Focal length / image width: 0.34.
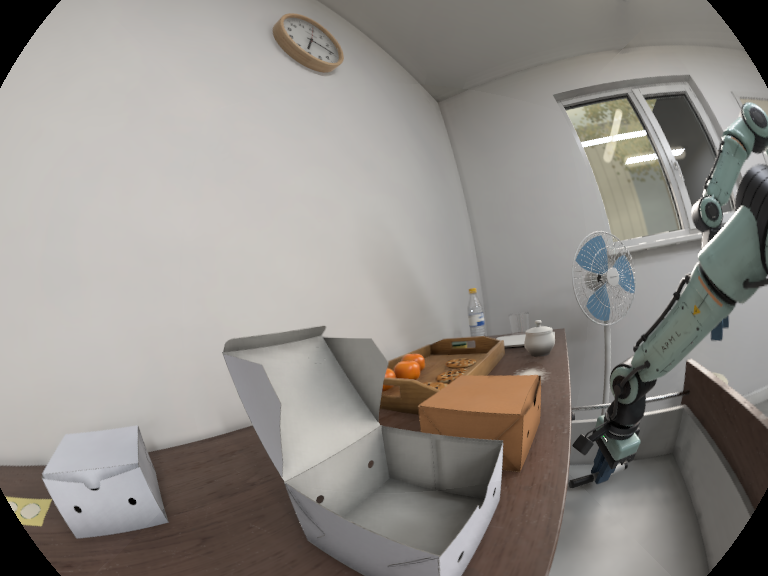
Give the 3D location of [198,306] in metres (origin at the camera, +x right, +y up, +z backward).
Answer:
(-0.311, -0.031, -0.360)

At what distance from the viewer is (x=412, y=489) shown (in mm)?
207

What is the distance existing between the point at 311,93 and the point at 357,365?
795mm

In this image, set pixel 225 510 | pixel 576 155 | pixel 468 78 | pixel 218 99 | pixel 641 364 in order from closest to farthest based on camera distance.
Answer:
pixel 225 510 < pixel 641 364 < pixel 218 99 < pixel 576 155 < pixel 468 78

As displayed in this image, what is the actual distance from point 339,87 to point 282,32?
0.302 meters

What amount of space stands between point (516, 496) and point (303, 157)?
0.744 m

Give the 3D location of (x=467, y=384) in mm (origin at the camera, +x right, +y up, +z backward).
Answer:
(112, -129, -321)

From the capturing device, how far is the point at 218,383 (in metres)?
0.364

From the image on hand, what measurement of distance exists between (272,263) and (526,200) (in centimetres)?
144.3

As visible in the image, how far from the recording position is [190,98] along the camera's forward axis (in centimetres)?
33.8

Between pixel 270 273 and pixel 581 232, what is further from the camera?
pixel 581 232

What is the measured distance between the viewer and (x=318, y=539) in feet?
0.418

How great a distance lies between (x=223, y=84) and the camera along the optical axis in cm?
39.7

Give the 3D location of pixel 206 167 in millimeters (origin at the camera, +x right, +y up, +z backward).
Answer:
(-342, 232, -384)

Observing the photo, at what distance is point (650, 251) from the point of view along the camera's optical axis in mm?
876

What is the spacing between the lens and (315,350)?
26.2cm

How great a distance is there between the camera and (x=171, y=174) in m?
0.327

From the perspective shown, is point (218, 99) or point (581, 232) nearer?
point (218, 99)

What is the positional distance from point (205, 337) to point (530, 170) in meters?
1.708

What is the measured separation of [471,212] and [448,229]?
440 millimetres

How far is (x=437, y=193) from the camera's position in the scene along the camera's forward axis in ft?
3.993

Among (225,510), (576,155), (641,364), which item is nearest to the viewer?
(225,510)

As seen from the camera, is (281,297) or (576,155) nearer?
(281,297)
